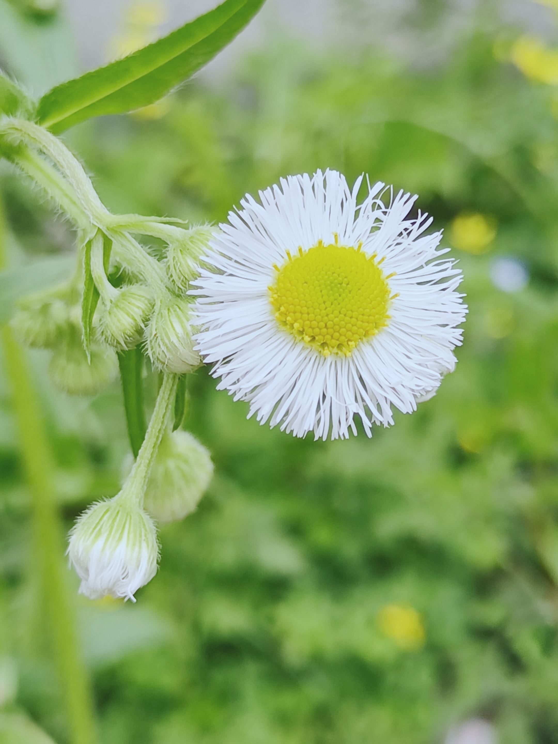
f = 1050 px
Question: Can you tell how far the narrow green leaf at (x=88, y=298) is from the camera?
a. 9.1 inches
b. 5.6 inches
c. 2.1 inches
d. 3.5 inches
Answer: d

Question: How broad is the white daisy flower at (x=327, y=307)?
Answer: 0.9 inches

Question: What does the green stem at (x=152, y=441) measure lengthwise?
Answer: 0.4 inches

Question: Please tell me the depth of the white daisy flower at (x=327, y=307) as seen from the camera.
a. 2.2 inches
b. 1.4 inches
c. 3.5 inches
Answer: c

